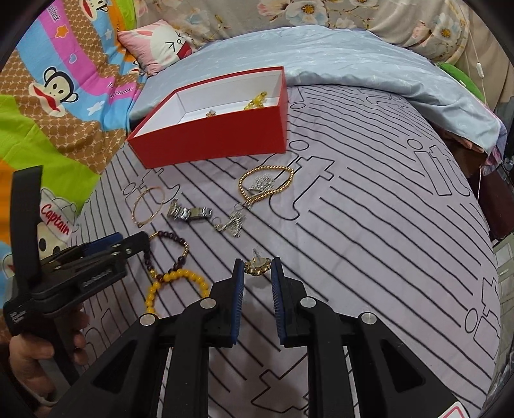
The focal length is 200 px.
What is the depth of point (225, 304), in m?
0.080
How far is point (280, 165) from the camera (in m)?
0.227
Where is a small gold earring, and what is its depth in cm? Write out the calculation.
Location: (256, 268)
Endpoints: (251, 275), (262, 256)
Apparent size = sqrt((262 - 251)^2 + (275 - 256)^2) = 22 px
Real size: about 1.5 cm
Depth = focal length * real size / apparent size = 200 * 1.5 / 22 = 13.6 cm
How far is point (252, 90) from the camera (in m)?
0.326
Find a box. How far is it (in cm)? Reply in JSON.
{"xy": [209, 145], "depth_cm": 23.8}
